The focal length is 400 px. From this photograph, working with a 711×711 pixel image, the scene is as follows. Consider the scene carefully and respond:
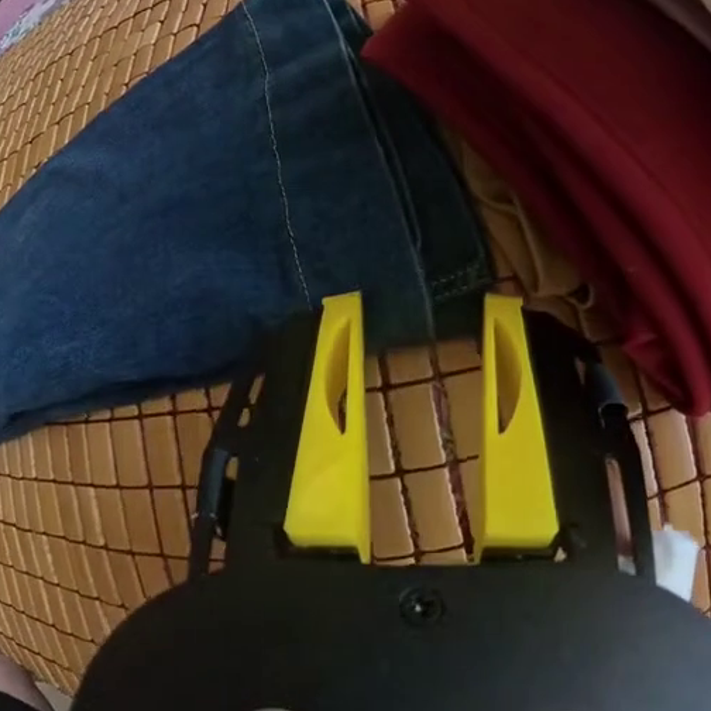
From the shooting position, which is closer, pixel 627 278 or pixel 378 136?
pixel 627 278

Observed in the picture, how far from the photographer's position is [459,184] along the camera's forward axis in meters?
0.19

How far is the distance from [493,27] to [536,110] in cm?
4.1

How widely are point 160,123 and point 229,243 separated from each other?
0.14m

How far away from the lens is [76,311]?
239 mm

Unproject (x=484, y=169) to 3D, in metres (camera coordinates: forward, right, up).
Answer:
(0.182, 0.065, 0.095)

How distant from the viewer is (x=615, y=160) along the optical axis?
0.10 m

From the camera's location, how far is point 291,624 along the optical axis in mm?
49

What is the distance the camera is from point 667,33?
0.08 m

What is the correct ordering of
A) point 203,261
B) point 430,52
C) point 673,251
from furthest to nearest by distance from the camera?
point 203,261, point 430,52, point 673,251

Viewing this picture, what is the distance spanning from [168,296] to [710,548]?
13.20 inches

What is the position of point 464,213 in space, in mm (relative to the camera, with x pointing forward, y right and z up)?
(184, 54, 71)

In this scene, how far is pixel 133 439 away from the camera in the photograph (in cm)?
23.3

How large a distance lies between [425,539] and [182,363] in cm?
16.0

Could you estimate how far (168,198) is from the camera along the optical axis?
0.767ft

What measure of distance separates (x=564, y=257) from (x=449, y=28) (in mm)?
115

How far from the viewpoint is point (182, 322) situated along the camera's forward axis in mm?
217

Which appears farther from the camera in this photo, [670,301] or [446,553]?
[446,553]

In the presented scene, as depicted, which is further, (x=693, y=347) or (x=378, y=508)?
(x=378, y=508)

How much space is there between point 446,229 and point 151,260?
179 mm

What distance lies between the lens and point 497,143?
14.9 cm

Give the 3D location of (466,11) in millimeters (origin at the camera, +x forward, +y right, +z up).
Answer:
(115, 39, 136)

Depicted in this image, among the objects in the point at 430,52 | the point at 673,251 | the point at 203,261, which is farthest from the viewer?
the point at 203,261
